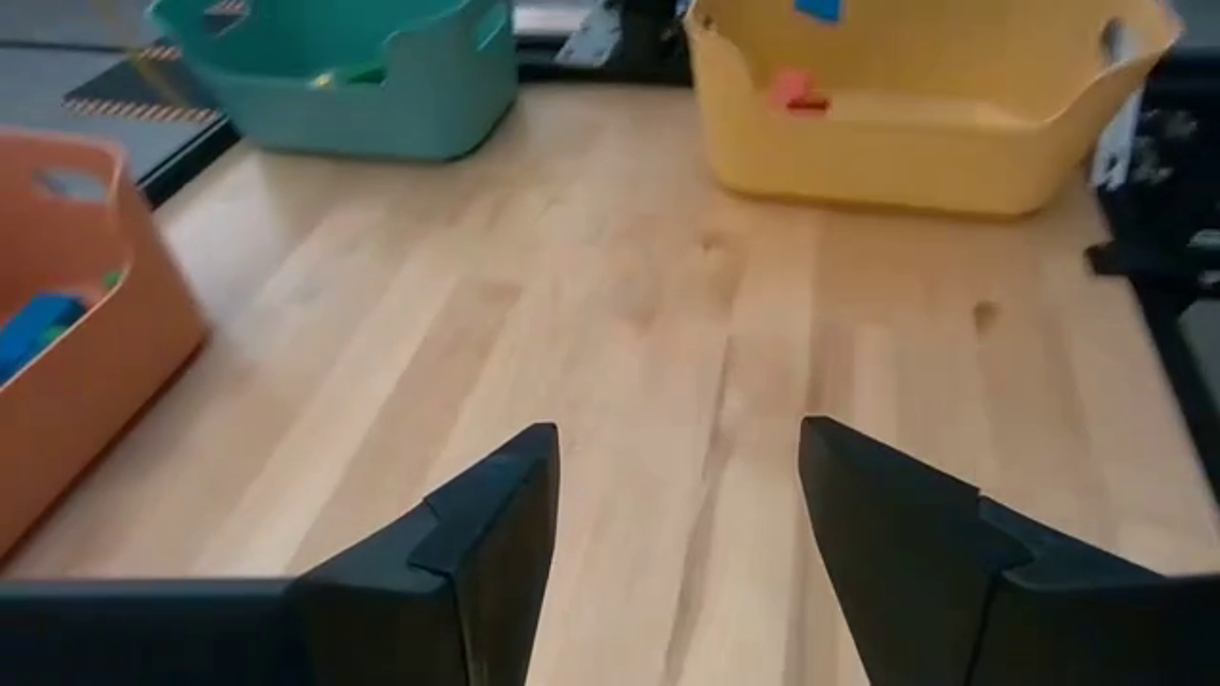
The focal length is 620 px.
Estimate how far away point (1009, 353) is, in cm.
34.5
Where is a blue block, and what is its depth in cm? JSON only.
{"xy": [52, 311], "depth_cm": 38.6}
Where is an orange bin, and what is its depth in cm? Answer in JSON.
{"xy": [73, 241], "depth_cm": 40.3}
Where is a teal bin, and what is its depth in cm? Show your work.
Pixel: (412, 86)
Endpoints: (203, 80), (515, 80)
Size in pixels = 515 − 203 = 312 px
Physical size ≈ 25.5 cm
Depth = focal length × physical size / size in pixels = 620 × 25.5 / 312 = 50.7 cm
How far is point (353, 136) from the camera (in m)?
0.514
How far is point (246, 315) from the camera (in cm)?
41.7
